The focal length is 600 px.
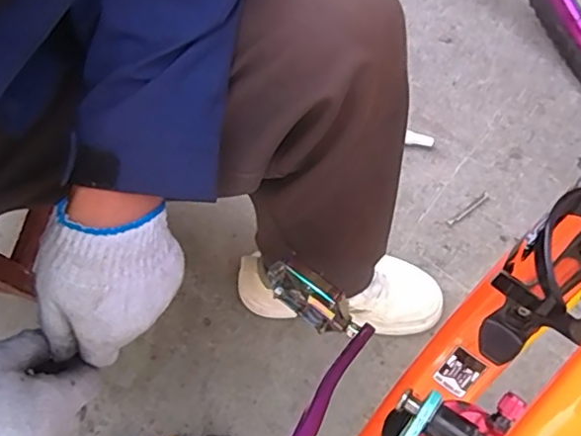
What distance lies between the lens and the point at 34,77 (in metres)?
0.418

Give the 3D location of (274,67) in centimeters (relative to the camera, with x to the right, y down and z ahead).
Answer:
(-1.1, -9.8, 39.7)

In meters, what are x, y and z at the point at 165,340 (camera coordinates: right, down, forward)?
(-0.175, 0.172, 0.830)

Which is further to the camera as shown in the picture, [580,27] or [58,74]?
[580,27]

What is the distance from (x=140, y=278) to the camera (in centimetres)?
40.6

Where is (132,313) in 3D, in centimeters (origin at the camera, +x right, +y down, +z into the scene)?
(-10.9, 6.7, 41.1)

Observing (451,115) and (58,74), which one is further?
(451,115)

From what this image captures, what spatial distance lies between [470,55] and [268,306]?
1.791 ft

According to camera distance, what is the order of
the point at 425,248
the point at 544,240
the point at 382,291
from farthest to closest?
1. the point at 425,248
2. the point at 382,291
3. the point at 544,240

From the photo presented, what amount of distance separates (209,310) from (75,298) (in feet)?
1.506

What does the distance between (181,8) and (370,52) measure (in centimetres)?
12.3

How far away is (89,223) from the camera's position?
14.93 inches

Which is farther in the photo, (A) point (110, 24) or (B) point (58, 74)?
(B) point (58, 74)

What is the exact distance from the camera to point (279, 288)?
657 millimetres

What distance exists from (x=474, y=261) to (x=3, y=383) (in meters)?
0.673

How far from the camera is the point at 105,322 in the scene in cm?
40.4

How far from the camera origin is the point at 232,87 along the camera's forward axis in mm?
411

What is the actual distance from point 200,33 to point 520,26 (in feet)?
2.669

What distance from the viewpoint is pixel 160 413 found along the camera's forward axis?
791 millimetres

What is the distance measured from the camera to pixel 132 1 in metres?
0.368

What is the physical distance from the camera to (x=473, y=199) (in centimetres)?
91.0

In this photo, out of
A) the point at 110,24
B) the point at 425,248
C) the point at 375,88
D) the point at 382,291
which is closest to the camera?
the point at 110,24

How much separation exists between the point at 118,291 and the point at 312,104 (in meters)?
0.181
